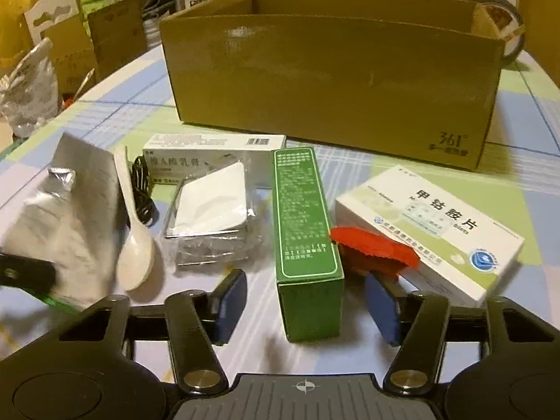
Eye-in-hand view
The width of the green box at pixel <307, 259> is 27 millimetres.
The green box at pixel <307, 259> lies at roughly 158 millimetres from the camera.
